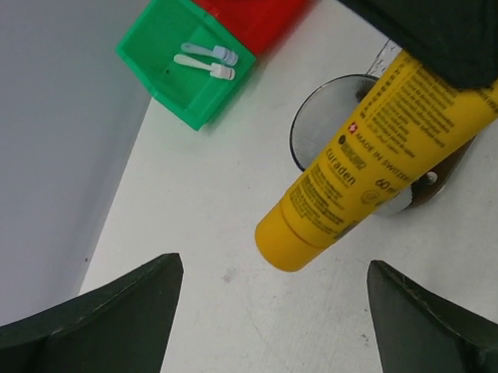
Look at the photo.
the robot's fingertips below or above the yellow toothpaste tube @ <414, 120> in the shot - below
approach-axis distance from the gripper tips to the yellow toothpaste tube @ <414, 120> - 2.2 centimetres
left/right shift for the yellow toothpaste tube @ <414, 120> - right 4.5 centimetres
